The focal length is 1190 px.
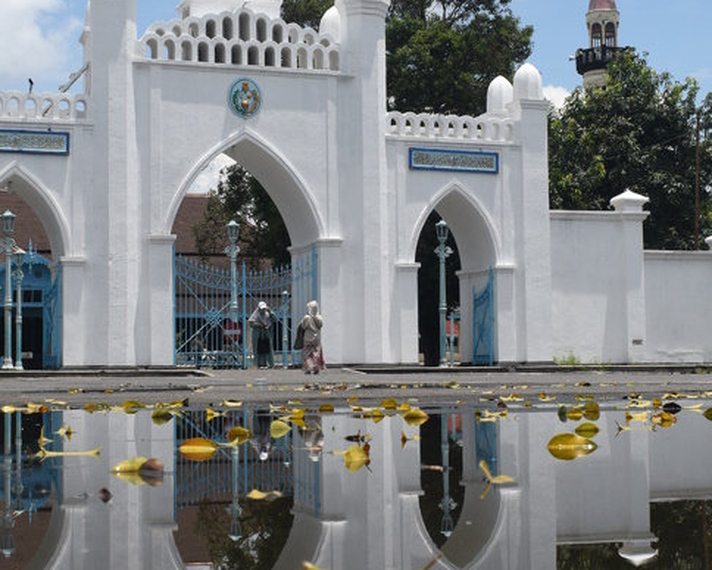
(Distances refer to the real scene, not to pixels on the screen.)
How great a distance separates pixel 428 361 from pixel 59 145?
16.3 m

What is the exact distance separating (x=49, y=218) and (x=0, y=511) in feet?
67.4

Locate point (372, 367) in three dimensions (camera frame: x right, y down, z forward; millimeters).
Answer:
(336, 1652, 23859)

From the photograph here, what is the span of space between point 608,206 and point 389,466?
32.9 meters

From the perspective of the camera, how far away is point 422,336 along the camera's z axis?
3807 centimetres

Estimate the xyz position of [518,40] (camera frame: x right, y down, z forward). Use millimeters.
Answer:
(5069, -7646, 37993)

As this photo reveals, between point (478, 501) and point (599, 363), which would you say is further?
point (599, 363)

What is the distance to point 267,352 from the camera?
25.7 meters

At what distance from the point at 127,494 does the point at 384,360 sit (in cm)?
2073

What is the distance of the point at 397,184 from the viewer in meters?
25.7

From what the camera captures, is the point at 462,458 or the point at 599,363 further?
the point at 599,363

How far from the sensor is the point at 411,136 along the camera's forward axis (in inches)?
1026

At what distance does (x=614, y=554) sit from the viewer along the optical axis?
304 cm

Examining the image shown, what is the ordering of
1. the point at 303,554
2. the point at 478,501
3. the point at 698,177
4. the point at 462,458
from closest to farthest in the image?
the point at 303,554
the point at 478,501
the point at 462,458
the point at 698,177

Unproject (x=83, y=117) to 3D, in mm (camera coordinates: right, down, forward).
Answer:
(-5454, -3359, 23553)

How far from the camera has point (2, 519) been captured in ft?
12.2

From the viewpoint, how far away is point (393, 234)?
25.7m

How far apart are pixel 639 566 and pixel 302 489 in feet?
6.27

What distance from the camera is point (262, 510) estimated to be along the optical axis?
13.1 ft

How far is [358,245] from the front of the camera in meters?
25.2

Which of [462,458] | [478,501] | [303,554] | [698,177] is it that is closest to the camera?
[303,554]

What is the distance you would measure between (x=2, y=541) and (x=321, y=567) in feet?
3.29

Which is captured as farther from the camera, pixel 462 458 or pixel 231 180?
pixel 231 180
